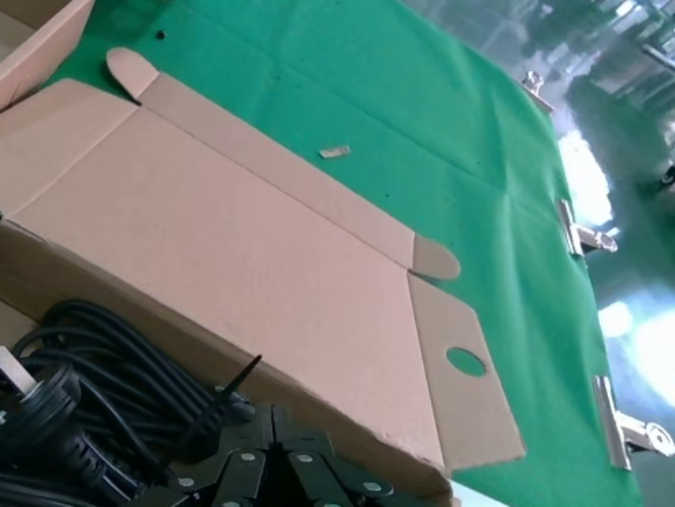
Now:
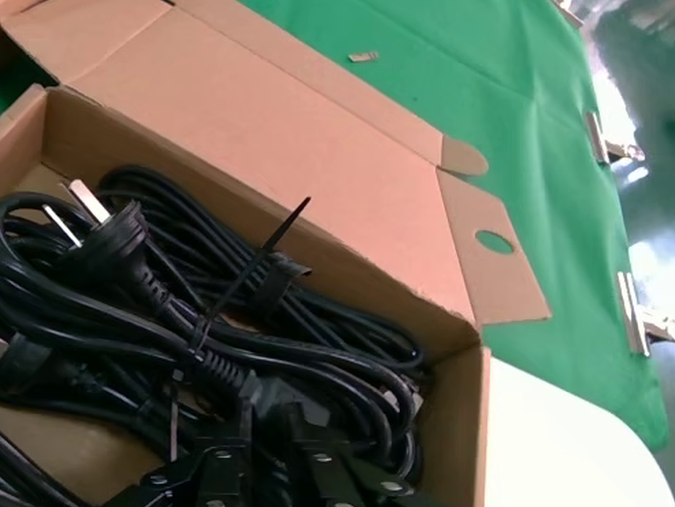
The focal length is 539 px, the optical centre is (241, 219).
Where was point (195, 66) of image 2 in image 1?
[156, 177]
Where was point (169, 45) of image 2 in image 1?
[130, 155]
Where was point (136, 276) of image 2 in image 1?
[65, 449]
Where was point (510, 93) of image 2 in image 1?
[482, 185]
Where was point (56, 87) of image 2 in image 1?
out of view
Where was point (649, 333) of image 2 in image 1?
[629, 442]
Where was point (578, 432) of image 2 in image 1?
out of view
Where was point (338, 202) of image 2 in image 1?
[301, 331]
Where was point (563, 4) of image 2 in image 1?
[533, 90]
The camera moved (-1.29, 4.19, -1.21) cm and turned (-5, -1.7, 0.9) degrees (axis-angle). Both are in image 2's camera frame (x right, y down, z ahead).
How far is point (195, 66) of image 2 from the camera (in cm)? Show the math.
In image 1: (156, 177)
Lens distortion: small
Corrected for the turn = (156, 177) rotated by (5, 1.7, -0.9) degrees = (170, 131)
Shift in y = 131 − 66 = 65 px
Pixels from centre = 131 − 219 = -88 px
Depth = (focal length × move down − pixels from centre × move ahead) ÷ shift = (539 × 4.19 − (-88) × (-1.21)) ÷ 65 = (2258.41 − 106.48) ÷ 65 = 2151.93 ÷ 65 = 33.1 cm
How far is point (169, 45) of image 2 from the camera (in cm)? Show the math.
In image 1: (130, 155)
Lens distortion: small
Corrected for the turn = (130, 155) rotated by (5, 1.7, -0.9) degrees = (144, 109)
Shift in y = 109 − 45 = 64 px
Pixels from centre = 109 − 219 = -110 px
Depth = (focal length × move down − pixels from centre × move ahead) ÷ shift = (539 × 4.19 − (-110) × (-1.21)) ÷ 64 = (2258.41 − 133.1) ÷ 64 = 2125.31 ÷ 64 = 33.2 cm
